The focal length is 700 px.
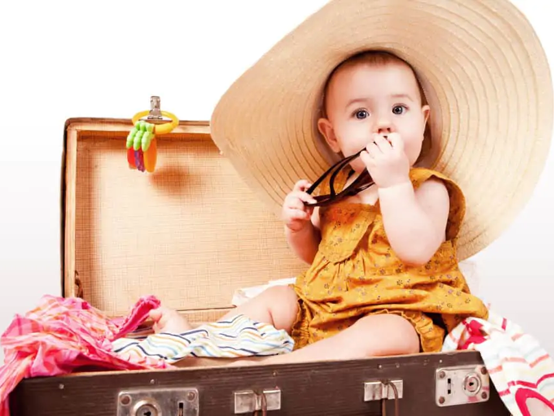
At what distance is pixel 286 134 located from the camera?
1.28m

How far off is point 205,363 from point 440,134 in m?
0.57

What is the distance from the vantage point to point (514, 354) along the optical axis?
970 mm

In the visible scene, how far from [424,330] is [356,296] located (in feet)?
0.39

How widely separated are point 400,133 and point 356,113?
8 centimetres

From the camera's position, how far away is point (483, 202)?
47.1 inches

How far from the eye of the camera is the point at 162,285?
151 cm

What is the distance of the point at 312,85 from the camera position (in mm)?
1204

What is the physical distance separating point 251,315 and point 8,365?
0.47m

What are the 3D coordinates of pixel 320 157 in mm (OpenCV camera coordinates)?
(82, -96, 1320)

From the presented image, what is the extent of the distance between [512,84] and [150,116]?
0.74m

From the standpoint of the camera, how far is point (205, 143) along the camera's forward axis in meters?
1.59

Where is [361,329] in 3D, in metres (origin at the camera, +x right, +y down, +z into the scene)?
(0.13, 0.18, 1.04)

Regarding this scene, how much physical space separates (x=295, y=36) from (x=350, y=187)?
0.27 metres

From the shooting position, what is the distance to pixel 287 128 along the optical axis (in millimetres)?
1274

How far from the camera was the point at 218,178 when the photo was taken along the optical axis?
159cm

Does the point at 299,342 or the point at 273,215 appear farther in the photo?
the point at 273,215

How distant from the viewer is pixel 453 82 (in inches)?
46.4

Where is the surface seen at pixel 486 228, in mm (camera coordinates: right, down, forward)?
(364, 36, 1202)

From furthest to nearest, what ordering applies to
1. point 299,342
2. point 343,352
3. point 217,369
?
point 299,342 → point 343,352 → point 217,369

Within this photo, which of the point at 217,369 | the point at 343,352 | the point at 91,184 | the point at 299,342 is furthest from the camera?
the point at 91,184

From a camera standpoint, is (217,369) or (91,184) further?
(91,184)
